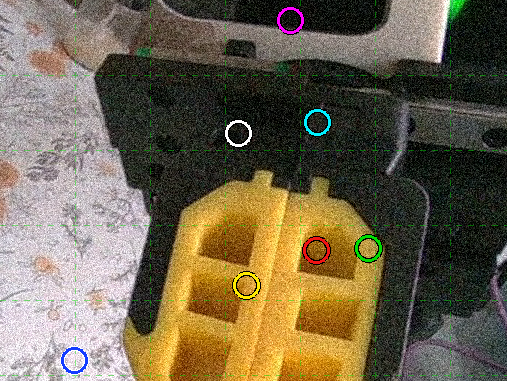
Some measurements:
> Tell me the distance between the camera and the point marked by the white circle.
About 5 inches.
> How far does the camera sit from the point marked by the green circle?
About 4 inches.
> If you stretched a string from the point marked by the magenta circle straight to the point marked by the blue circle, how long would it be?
About 13 inches.
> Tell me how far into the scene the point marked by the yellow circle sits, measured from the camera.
About 4 inches.
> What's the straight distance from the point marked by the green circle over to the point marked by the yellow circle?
About 1 inch.
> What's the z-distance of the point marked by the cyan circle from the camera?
About 5 inches.
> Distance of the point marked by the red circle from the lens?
About 4 inches.
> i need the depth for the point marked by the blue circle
About 15 inches.
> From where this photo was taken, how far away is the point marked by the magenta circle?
About 4 inches.
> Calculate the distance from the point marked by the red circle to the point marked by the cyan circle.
About 1 inch.
